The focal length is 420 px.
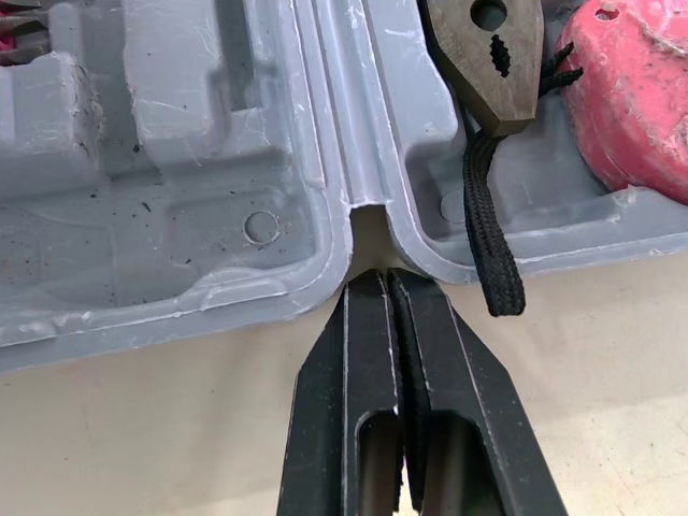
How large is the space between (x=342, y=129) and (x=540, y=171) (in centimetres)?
5.6

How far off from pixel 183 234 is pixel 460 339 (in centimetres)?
7.1

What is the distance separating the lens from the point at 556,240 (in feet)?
0.288

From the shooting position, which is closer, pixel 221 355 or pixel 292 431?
pixel 292 431

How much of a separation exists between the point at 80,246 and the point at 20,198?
0.018 m

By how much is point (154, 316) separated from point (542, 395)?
98mm

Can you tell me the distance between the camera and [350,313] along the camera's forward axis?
0.076 m

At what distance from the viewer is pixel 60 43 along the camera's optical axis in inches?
4.10

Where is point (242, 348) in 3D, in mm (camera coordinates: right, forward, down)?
(-26, 110, 24)

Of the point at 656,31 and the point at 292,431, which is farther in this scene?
the point at 656,31

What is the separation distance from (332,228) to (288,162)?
2.8cm

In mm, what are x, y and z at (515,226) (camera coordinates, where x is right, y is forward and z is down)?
(44, 107, -8)

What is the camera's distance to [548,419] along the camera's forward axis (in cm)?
11.1

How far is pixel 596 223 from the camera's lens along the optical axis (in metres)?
0.089

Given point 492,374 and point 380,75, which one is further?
point 380,75

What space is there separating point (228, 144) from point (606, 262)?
0.088m

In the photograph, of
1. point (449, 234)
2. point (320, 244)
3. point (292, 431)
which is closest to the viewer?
point (292, 431)

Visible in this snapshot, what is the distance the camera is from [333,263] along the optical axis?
83 mm

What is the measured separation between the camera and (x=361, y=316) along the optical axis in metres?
0.076

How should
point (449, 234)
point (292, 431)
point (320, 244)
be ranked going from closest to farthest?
point (292, 431) < point (320, 244) < point (449, 234)

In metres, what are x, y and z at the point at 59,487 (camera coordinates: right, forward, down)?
(-0.071, 0.103, 0.057)

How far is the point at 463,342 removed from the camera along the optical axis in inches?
2.71

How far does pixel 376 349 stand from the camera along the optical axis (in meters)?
0.066
